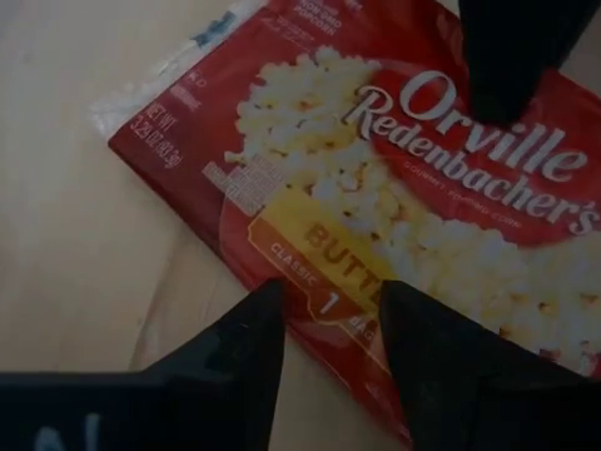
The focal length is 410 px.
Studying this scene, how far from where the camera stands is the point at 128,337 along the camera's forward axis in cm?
11.2

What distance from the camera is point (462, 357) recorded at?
2.54 inches

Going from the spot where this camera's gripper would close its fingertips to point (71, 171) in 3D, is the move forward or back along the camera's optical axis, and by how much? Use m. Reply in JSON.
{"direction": "forward", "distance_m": 0.021}

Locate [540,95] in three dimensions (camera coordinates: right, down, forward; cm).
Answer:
(6.4, -3.4, 10.7)

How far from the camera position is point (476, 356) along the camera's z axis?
0.064m

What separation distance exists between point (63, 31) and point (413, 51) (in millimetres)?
127

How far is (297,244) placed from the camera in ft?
0.342

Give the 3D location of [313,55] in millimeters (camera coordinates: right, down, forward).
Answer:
(4, -49, 117)

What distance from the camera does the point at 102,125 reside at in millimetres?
132

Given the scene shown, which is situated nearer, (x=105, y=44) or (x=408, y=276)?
(x=408, y=276)

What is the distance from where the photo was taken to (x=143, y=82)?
0.454 ft

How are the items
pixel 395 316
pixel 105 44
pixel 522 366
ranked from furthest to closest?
pixel 105 44, pixel 395 316, pixel 522 366

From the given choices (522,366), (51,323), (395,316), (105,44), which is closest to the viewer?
(522,366)

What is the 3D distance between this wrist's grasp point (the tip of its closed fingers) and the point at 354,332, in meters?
0.014

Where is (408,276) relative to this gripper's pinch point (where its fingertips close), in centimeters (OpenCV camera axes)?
(1.6, -0.8, -1.0)

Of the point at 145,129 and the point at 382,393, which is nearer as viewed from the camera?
the point at 382,393

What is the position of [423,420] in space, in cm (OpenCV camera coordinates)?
(2.4, 3.8, 7.9)

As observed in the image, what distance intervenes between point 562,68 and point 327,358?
12.4 cm

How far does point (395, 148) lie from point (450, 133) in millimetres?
15

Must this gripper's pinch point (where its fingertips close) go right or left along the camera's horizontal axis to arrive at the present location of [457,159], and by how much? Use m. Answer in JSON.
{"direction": "right", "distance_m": 0.030}

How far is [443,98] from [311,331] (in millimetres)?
71

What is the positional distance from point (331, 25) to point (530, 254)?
83 mm

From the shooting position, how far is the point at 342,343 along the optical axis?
97 mm

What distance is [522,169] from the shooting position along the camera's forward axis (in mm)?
102

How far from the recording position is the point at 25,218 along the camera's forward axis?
0.125m

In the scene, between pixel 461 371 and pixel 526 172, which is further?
pixel 526 172

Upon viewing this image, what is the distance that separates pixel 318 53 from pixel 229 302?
7.6cm
